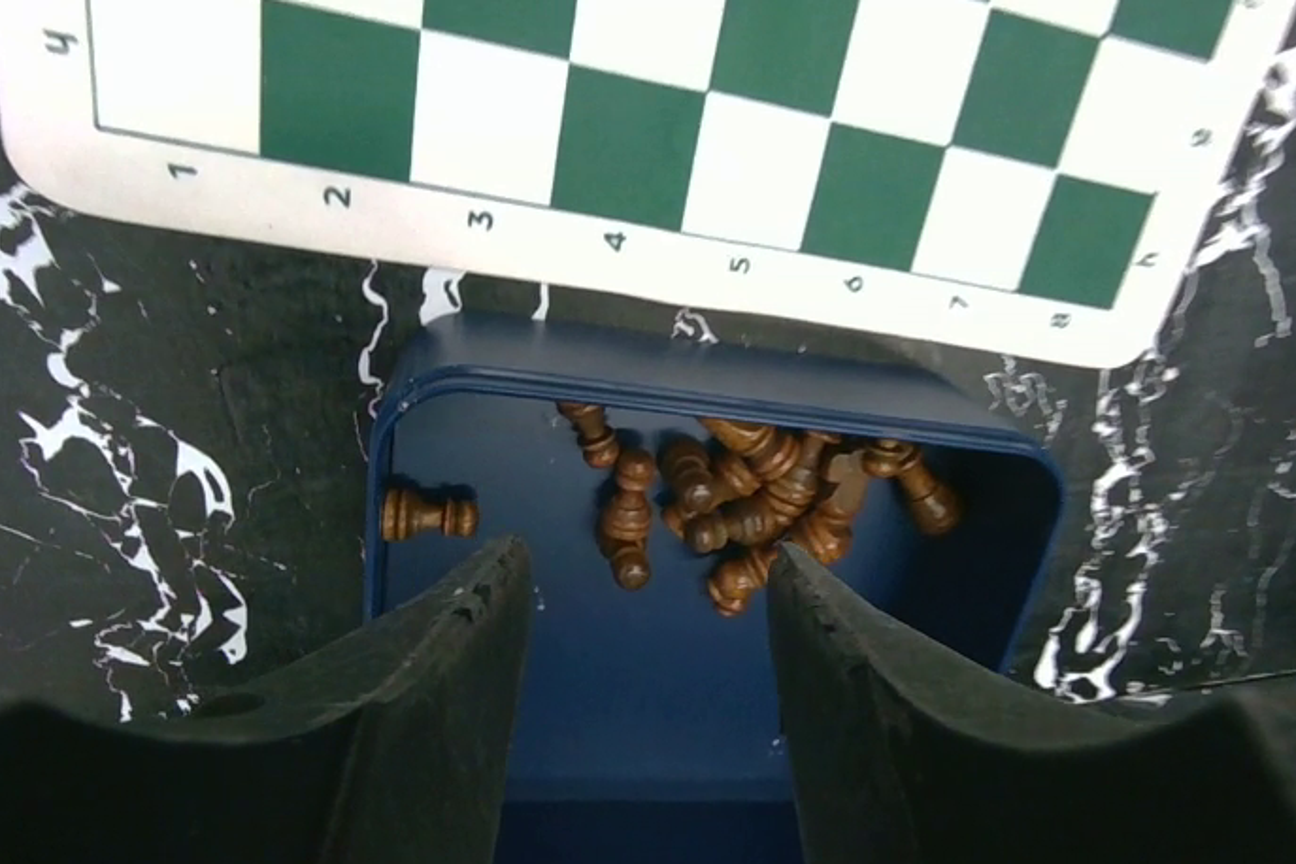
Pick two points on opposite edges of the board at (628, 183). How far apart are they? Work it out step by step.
Real size ≈ 33.7 cm
Edges: (29, 183), (1219, 183)
Size in the image = 1219 - 29 = 1190 px
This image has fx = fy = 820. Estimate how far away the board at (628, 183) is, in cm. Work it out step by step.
Depth = focal length × real size / size in the image = 820 × 33.7 / 1190 = 23.2 cm
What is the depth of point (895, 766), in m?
0.066
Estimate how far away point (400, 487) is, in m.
0.247
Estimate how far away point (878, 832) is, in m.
0.071
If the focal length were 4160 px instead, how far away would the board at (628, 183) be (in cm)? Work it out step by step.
Depth = focal length × real size / size in the image = 4160 × 33.7 / 1190 = 117.8 cm
